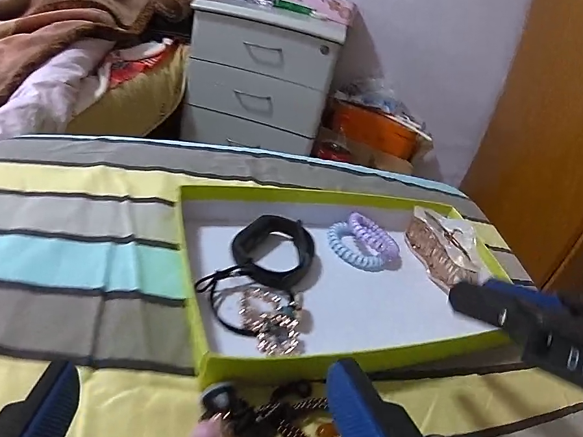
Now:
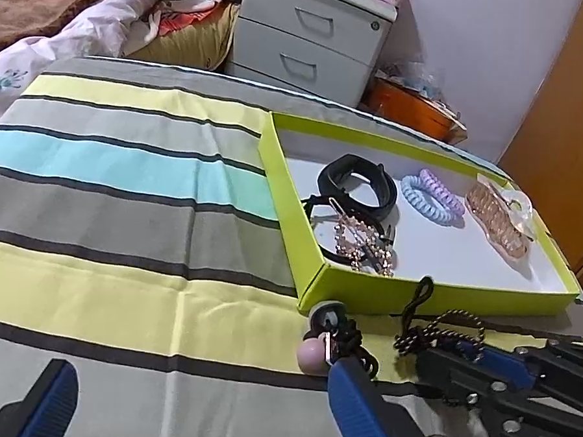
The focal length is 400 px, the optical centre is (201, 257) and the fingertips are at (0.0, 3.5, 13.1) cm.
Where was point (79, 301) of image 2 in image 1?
[0, 396]
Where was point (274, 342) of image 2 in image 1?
[170, 424]
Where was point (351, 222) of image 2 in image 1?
[257, 293]
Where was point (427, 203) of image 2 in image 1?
[355, 251]
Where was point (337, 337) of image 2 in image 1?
[230, 417]
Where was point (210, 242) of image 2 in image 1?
[114, 331]
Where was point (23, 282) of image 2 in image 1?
out of view
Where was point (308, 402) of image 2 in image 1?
out of view
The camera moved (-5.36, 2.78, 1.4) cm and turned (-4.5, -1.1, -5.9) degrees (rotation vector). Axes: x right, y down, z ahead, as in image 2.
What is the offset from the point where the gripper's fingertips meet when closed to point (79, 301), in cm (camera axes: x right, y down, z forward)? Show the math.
Same point in image 1: (0, 396)
Lens distortion: too large to triangulate
Depth ~ 17.5 cm
Right of the camera ~ -5.5 cm
Down from the camera ~ 2.0 cm
From the fingertips = (right, down, depth) - fingertips = (-5.5, 2.0, 17.5) - (0.0, 3.5, 13.1) = (-5.5, -1.5, 4.4) cm
Between the fingers? no
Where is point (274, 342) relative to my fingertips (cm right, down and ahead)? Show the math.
Same point in image 1: (170, 424)
Lens distortion: small
Corrected for the turn = (170, 424) rotated by (4.5, 1.1, 5.9) degrees = (164, 385)
Parallax in x = 164 - 274 = -110 px
Pixels from centre = 164 - 201 = -37 px
Depth = (focal length * move right - pixels from centre * move ahead) / parallax = (400 * (-5.36) - (-37) * 1.4) / (-110) = (-2144 - (-51.8)) / (-110) = -2092.2 / (-110) = 19.0 cm
Right of the camera ~ 3.6 cm
Down from the camera ~ 4.2 cm
From the fingertips = (right, down, depth) - fingertips = (3.6, 4.2, 19.0) - (0.0, 3.5, 13.1) = (3.6, 0.7, 5.9) cm
Between the fingers? no
